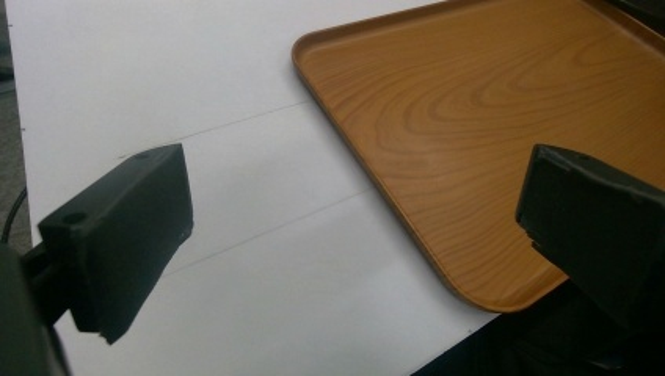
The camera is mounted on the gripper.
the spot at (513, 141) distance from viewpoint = 10.7 inches
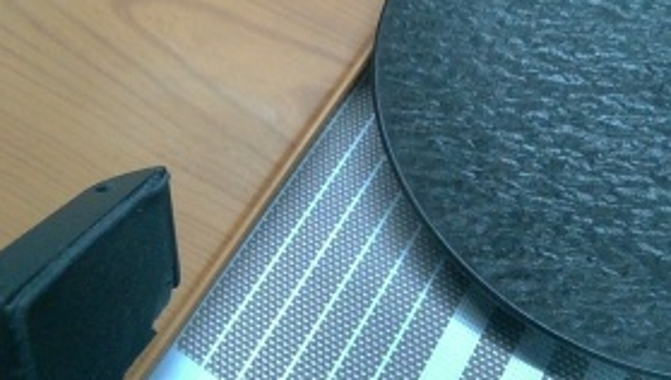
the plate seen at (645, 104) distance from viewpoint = 7.3 inches
